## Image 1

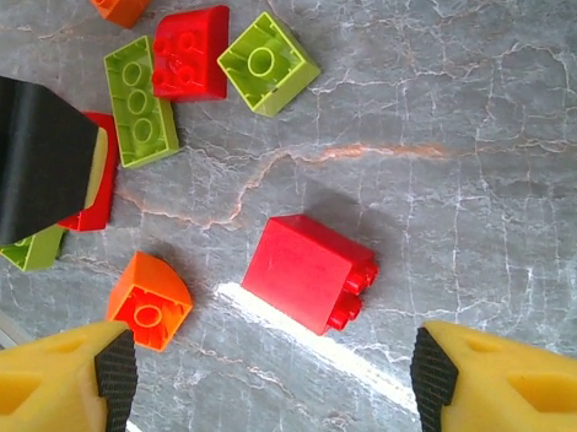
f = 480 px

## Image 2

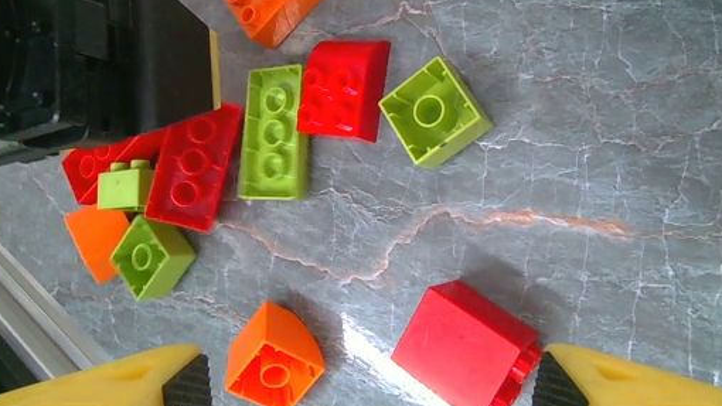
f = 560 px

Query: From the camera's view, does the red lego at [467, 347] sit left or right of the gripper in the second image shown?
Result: right
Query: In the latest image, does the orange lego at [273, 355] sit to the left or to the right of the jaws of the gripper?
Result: left
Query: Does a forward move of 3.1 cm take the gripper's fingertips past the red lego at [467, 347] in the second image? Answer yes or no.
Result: no
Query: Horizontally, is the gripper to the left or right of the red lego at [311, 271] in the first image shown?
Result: left
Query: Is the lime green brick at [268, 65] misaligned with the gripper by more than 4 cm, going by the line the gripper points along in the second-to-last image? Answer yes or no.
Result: no
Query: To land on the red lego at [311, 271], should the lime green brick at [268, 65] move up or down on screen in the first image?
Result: down
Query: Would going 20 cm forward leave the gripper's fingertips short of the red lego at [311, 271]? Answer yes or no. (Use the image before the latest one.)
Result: no
